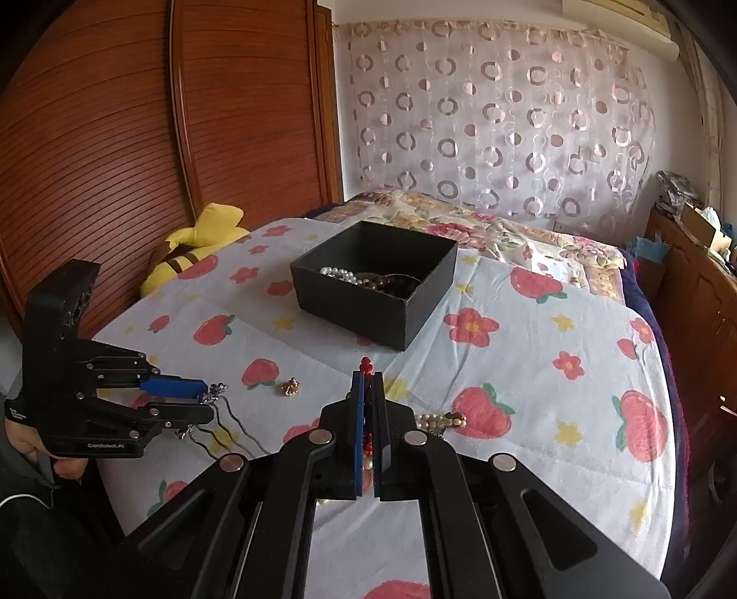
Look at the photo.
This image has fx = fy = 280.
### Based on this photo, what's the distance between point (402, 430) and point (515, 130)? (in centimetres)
~205.2 centimetres

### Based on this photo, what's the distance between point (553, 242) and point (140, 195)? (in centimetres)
~155.4 centimetres

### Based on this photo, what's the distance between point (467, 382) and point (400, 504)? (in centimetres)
~11.1 centimetres

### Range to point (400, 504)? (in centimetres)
~14.4 centimetres

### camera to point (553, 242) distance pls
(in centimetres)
~101.6 centimetres

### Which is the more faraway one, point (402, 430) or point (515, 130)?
Point (515, 130)

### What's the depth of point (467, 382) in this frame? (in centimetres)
~21.5 centimetres

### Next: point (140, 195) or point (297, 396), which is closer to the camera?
Point (297, 396)

